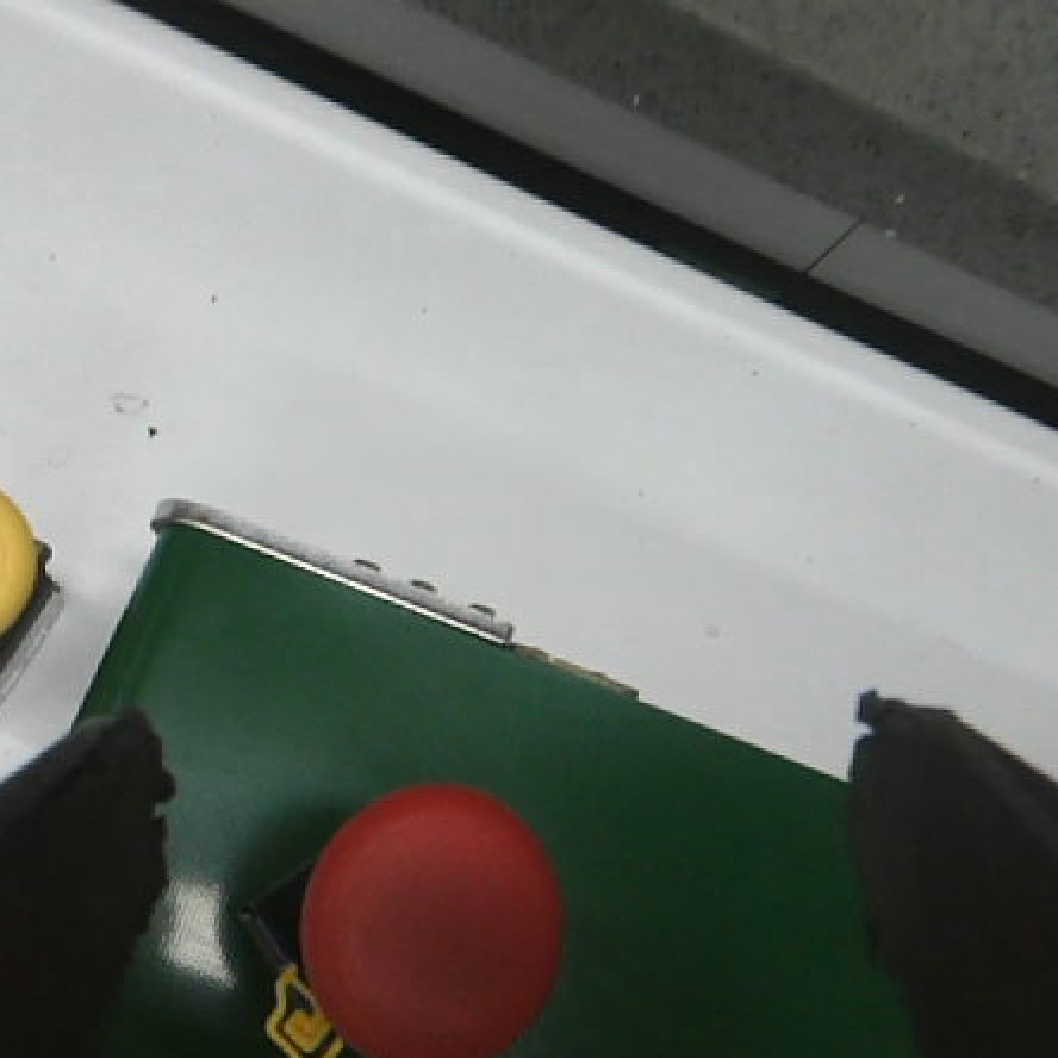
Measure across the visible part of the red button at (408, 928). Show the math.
True size ~ 4.0 cm
Edge pixels: (301, 928), (563, 928)
Apparent size = 563 - 301 = 262 px
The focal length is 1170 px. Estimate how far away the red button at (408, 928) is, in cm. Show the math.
Depth = focal length * true size / apparent size = 1170 * 4.0 / 262 = 17.9 cm
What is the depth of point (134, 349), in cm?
32.3
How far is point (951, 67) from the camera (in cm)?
31.4
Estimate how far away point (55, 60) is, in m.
0.34
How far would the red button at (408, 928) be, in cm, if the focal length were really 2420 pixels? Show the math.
Depth = focal length * true size / apparent size = 2420 * 4.0 / 262 = 36.9 cm
